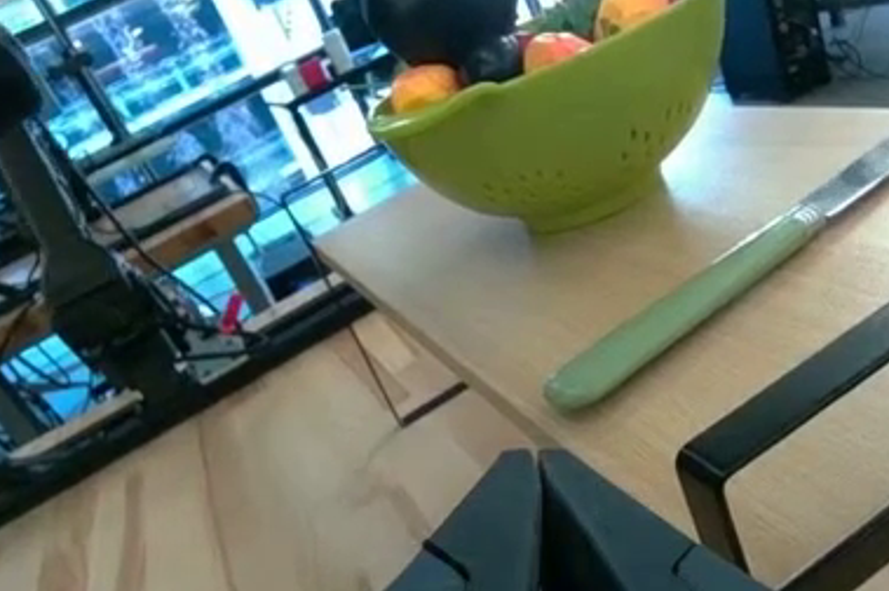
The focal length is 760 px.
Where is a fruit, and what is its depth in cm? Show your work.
Location: (425, 83)
Endpoints: (390, 96), (457, 74)
Size in the image = sqrt((457 - 390)^2 + (96 - 74)^2) = 71 px
Actual size ≈ 2.6 cm
Depth = focal length * actual size / size in the image = 760 * 2.6 / 71 = 27.8 cm
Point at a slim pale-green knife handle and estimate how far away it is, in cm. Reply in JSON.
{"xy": [672, 317], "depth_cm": 21.0}
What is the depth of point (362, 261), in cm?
39.5
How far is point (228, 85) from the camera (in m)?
4.175
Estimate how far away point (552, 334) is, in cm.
24.9
